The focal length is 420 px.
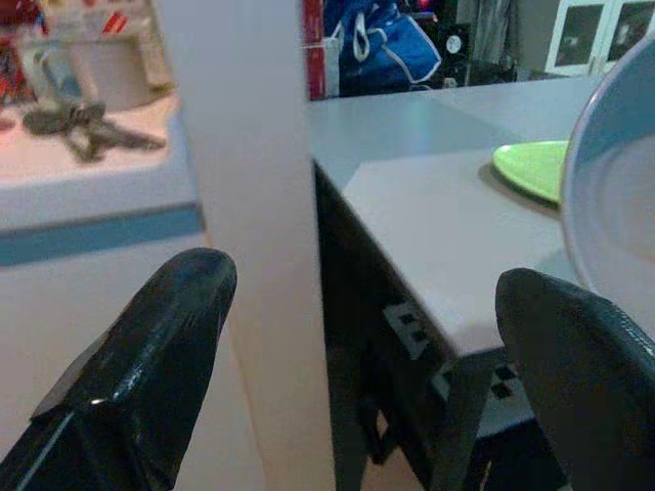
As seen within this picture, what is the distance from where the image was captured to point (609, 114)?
0.211 m

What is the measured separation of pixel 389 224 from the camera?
14.94 inches

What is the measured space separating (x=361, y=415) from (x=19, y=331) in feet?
2.453

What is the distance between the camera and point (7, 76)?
1.704ft

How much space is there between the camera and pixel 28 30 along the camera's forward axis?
53.2 cm

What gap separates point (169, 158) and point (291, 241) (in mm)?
115

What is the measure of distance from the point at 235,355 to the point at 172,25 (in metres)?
0.293

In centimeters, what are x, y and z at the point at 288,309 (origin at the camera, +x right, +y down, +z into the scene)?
(-3.9, 5.8, 39.0)

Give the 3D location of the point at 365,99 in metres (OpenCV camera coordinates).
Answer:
(0.071, -0.294, 0.820)

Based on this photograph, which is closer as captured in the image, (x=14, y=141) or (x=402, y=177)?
(x=14, y=141)

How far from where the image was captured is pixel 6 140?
0.361m

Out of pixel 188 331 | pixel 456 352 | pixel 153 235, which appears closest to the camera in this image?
pixel 188 331

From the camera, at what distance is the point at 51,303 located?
0.337m

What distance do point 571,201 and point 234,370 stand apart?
343mm

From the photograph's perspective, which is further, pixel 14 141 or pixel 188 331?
pixel 14 141

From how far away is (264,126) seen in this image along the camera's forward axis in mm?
289

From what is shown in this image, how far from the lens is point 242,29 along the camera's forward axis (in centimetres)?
25.2

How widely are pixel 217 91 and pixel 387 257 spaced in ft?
0.581

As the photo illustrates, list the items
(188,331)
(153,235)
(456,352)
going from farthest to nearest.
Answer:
1. (153,235)
2. (456,352)
3. (188,331)

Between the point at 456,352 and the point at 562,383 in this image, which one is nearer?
the point at 562,383

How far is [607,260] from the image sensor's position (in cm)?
22.5

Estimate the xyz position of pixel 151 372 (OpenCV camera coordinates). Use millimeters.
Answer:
(-27, 19, 62)

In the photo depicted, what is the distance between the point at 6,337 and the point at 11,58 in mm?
381
